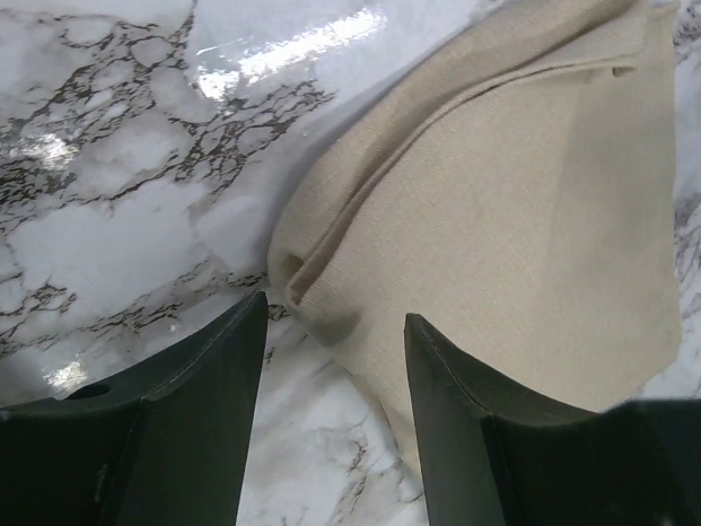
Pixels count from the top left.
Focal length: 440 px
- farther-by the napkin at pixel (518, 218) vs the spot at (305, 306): 0.06 m
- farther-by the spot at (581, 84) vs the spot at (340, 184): 0.06 m
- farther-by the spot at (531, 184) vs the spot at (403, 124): 0.04 m
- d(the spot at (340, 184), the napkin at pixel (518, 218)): 0.11 m
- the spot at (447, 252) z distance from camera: 0.21 m
